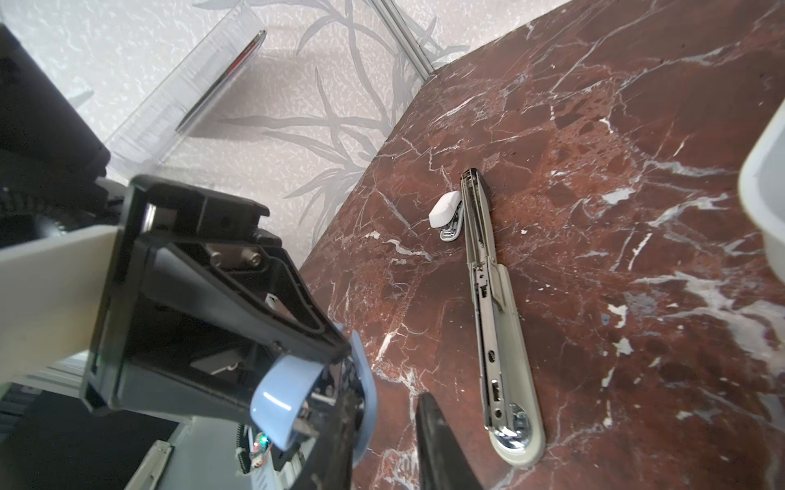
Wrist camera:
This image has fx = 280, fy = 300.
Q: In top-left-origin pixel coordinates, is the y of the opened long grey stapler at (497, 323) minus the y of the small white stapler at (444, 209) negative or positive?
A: positive
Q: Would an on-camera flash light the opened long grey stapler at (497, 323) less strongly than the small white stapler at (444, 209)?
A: no
